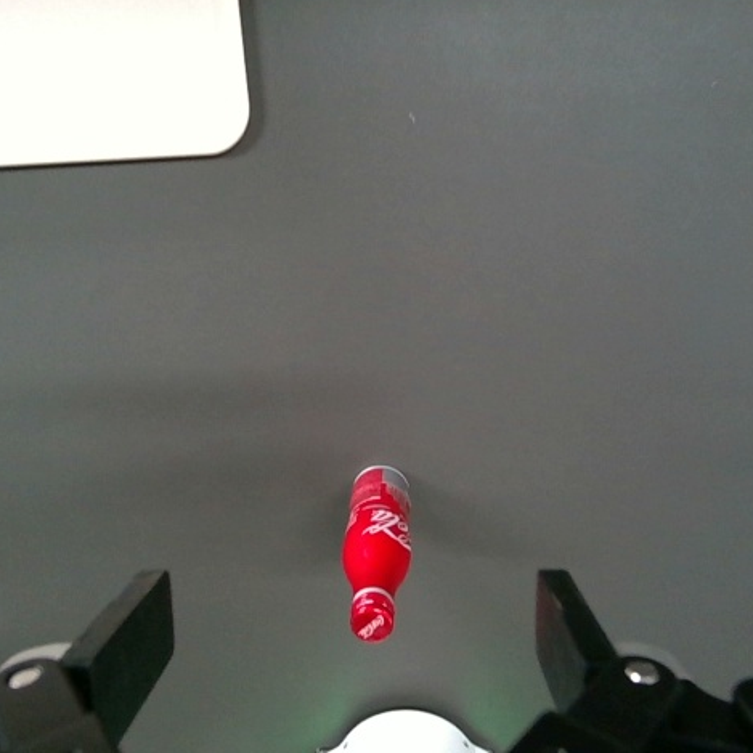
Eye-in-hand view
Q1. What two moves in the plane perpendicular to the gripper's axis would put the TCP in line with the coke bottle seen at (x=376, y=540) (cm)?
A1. It's 0.1 cm to the right and 11.0 cm down in the gripper's frame.

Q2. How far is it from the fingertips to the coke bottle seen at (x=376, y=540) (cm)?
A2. I estimate 30.8 cm.

